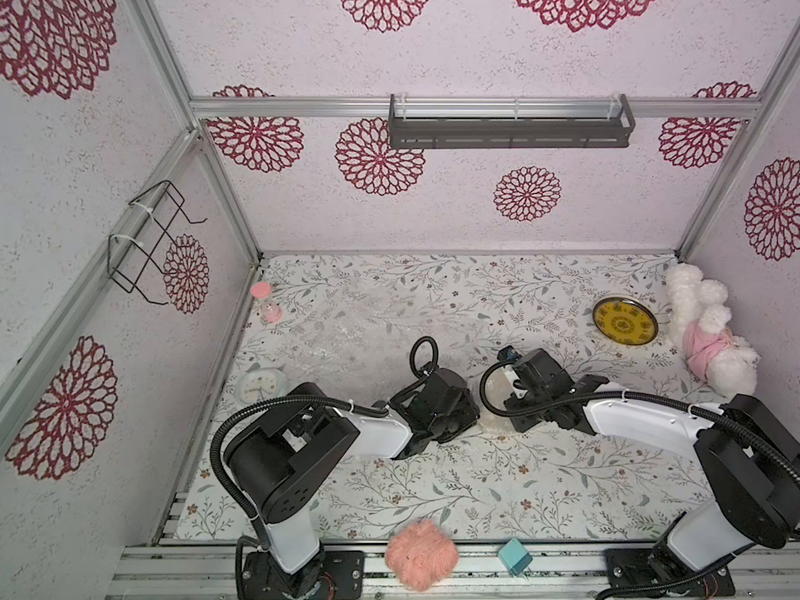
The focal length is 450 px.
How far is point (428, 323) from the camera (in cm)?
109.1
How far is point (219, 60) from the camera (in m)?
0.884
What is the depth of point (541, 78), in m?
0.920
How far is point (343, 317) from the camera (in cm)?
109.7
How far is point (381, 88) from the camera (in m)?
0.931
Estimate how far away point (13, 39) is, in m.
0.582
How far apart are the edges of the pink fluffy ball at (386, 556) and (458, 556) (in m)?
0.117
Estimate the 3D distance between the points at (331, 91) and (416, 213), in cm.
35.6
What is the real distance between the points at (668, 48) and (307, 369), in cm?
97.4
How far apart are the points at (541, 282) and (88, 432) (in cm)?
96.6
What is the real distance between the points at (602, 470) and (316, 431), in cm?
59.1
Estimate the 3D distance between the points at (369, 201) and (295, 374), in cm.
46.6
